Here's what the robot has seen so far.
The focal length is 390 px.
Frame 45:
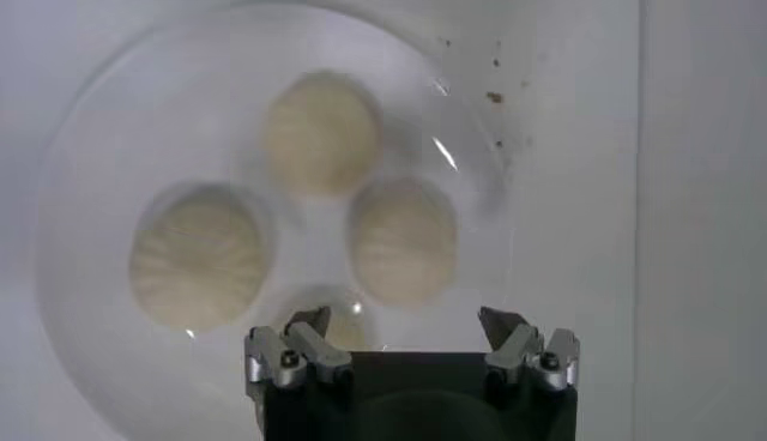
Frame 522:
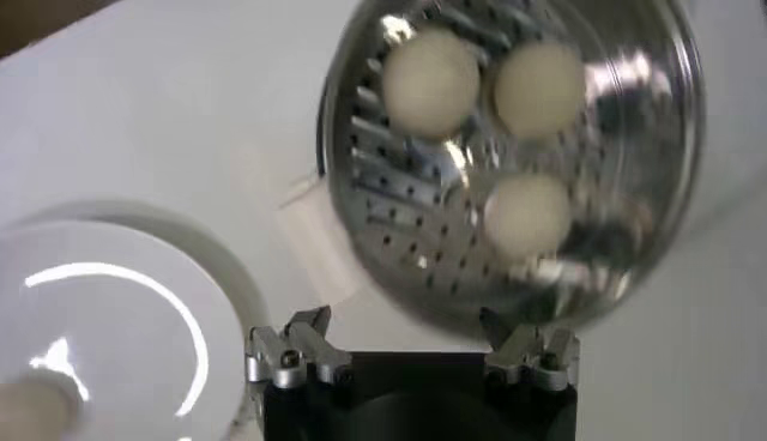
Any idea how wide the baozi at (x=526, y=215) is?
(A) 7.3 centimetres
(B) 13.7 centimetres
(A)
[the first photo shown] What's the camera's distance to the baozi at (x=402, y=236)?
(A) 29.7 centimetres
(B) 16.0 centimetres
(A)
